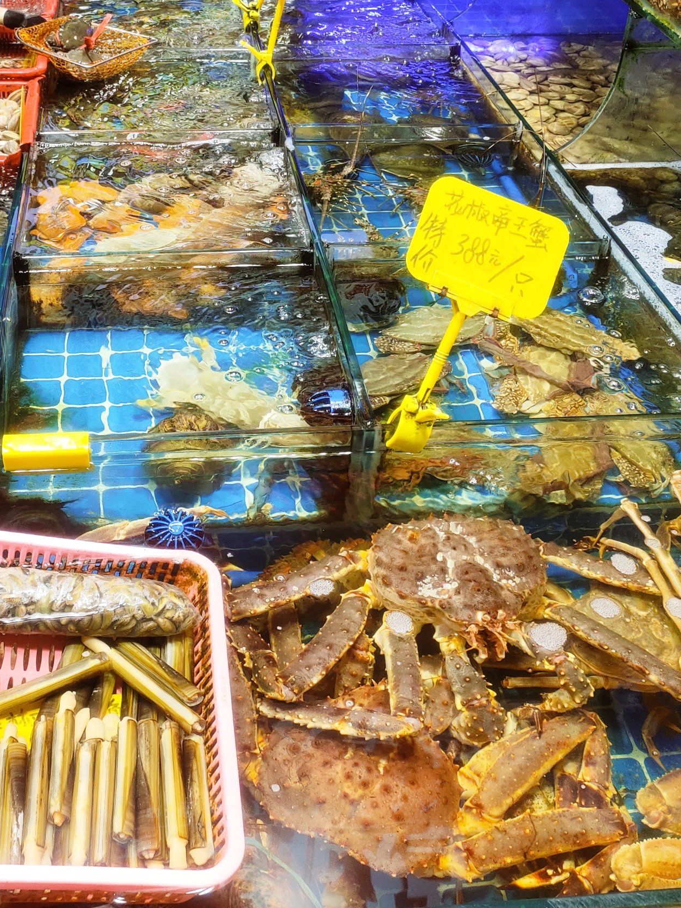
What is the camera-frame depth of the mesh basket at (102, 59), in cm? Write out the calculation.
Opposite edges: (16, 32), (140, 58)
Physical span across the view ≈ 23.4 cm
Span in the image = √((140 − 16)² + (58 − 32)²) = 127 px
Focal length ≈ 980 px
Depth = focal length × physical span ÷ span in the image = 980 × 23.4 ÷ 127 = 180.6 cm
